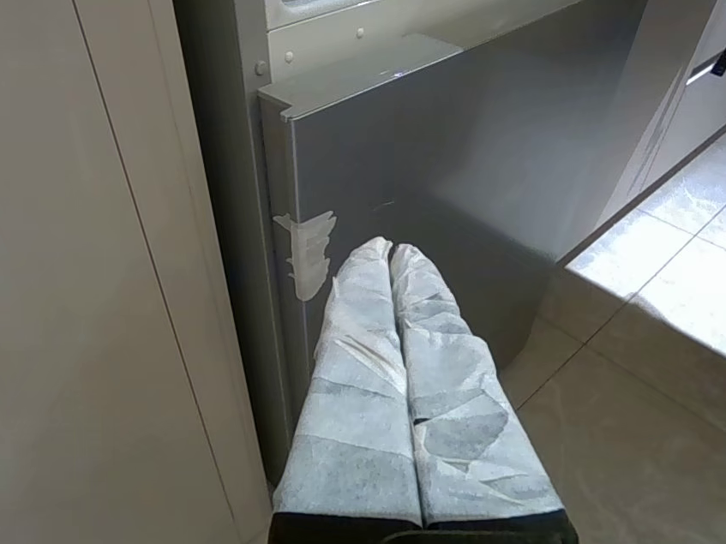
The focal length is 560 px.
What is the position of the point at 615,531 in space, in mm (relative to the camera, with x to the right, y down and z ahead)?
(451, 466, 996)

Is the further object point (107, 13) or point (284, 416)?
point (284, 416)

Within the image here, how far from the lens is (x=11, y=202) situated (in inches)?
14.55

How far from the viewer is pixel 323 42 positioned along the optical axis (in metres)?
0.441

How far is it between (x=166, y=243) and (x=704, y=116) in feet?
5.611

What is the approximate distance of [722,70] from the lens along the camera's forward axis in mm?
1515

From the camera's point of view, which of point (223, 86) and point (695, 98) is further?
point (695, 98)

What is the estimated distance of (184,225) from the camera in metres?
0.484

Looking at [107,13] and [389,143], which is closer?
[107,13]

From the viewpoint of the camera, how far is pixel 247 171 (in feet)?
1.530

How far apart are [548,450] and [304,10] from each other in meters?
0.972

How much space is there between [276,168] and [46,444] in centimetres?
34.0

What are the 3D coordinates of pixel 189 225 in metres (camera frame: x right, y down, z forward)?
(-0.155, -0.041, 0.487)

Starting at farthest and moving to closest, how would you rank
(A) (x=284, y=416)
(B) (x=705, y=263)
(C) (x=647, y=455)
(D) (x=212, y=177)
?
1. (B) (x=705, y=263)
2. (C) (x=647, y=455)
3. (A) (x=284, y=416)
4. (D) (x=212, y=177)

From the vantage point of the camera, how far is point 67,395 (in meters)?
0.491

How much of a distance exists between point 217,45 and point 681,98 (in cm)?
134.8

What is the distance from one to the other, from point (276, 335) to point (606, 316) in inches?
40.62

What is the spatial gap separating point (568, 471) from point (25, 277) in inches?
39.78

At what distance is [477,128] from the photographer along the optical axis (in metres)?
0.594

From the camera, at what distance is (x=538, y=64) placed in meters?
0.614

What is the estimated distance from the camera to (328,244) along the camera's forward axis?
0.518 metres

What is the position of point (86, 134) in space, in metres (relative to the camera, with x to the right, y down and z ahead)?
(-0.193, -0.096, 0.381)

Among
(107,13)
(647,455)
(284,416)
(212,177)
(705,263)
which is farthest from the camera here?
(705,263)
